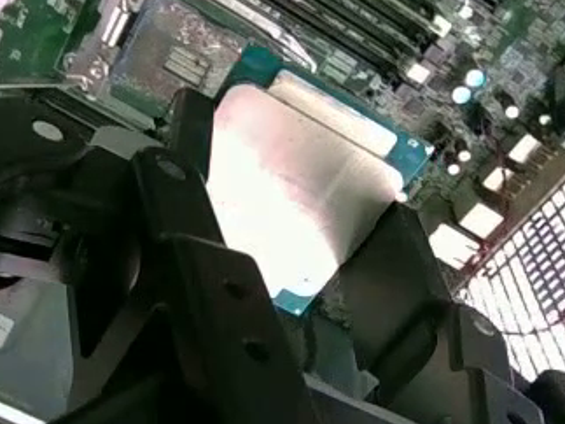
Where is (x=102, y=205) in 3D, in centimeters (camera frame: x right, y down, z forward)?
(-2.8, -0.1, 10.6)

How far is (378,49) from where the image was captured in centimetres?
31.5

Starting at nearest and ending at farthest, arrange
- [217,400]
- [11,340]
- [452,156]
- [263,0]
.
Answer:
[217,400]
[11,340]
[263,0]
[452,156]

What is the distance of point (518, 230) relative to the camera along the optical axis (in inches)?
12.60

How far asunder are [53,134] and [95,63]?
0.735ft

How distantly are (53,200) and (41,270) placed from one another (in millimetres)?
12

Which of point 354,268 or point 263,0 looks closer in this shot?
point 354,268

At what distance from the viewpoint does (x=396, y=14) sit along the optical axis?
30.6cm

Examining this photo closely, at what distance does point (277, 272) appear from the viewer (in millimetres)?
167

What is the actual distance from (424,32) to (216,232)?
23.1 centimetres

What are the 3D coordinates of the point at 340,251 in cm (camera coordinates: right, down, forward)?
(1.3, 0.9, 16.5)

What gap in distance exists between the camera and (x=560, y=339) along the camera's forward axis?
257 millimetres

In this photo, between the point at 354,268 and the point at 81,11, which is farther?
the point at 81,11

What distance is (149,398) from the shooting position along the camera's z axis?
76mm

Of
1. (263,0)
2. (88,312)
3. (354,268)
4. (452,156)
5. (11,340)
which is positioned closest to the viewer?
(88,312)

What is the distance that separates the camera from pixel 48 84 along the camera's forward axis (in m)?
0.327

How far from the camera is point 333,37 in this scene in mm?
314

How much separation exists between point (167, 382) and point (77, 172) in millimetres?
45

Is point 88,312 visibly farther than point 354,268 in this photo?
No

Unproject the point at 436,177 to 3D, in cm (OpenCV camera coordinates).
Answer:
(7.6, -1.7, 35.0)

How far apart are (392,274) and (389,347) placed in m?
0.017

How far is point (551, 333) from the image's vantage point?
0.263 meters

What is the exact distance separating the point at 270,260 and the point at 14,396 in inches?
5.11
